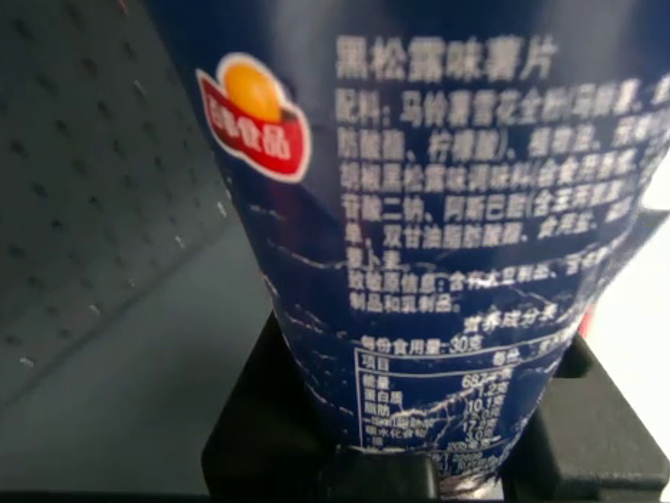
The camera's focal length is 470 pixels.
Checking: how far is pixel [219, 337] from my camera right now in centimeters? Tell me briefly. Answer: Pixel [219, 337] has a depth from the camera of 32 cm.
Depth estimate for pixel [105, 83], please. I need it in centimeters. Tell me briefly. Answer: The range from the camera to pixel [105, 83] is 26 cm.
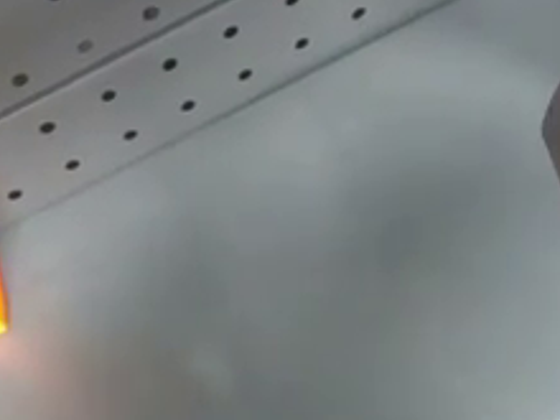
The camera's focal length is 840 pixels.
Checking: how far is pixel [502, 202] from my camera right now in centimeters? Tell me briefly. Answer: Pixel [502, 202] has a depth from the camera of 29 cm.
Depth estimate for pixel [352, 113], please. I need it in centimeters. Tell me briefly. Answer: The range from the camera to pixel [352, 113] is 31 cm.
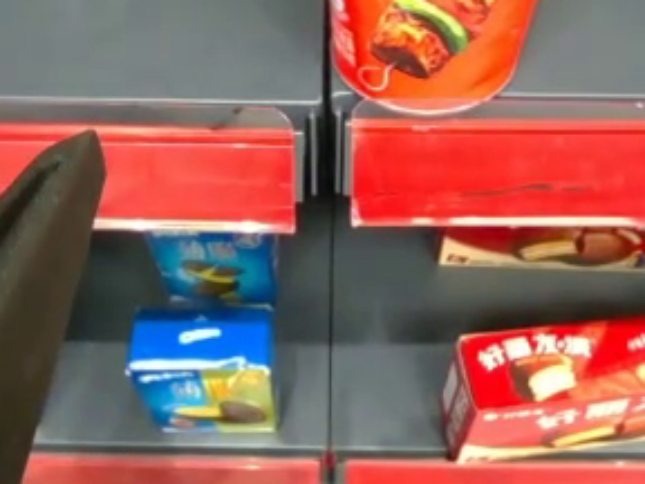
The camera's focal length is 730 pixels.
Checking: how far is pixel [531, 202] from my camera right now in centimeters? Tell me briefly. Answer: Pixel [531, 202] has a depth from the camera of 26 cm.
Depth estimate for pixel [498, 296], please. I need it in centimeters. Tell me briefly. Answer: The range from the camera to pixel [498, 296] is 64 cm.
